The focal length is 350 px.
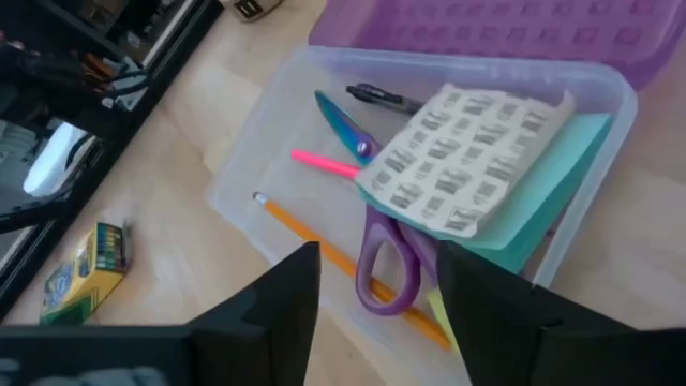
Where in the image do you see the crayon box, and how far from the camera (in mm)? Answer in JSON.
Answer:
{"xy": [87, 271], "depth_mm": 331}

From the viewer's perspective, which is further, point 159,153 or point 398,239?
point 159,153

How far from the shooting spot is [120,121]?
0.472 m

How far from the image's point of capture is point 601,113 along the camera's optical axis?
0.128 metres

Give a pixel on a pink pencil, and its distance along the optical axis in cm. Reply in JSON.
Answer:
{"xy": [327, 164], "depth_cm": 22.6}

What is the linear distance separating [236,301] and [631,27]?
7.53 inches

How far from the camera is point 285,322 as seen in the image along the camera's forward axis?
0.067 m

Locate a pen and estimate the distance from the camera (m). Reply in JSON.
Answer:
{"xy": [381, 99], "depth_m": 0.219}

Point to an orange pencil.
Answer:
(327, 250)

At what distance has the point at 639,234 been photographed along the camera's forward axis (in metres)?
0.128

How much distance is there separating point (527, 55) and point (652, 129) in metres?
0.066

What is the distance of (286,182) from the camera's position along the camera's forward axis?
9.91 inches

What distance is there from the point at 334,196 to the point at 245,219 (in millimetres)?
86

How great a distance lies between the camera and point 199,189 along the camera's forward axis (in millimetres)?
322

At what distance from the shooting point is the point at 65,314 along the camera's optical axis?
0.337m

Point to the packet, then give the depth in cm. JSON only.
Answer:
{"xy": [472, 161], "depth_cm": 14.6}

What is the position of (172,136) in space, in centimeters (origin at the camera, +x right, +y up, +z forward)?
(-20.3, 6.9, 40.5)

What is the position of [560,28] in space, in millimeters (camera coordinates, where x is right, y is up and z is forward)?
(107, 83, 170)

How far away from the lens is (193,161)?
1.155 ft

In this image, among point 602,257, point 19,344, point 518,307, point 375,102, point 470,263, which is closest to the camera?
point 19,344

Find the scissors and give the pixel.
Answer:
(386, 252)

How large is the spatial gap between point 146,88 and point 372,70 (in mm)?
391

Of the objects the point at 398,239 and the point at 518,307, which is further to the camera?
the point at 398,239
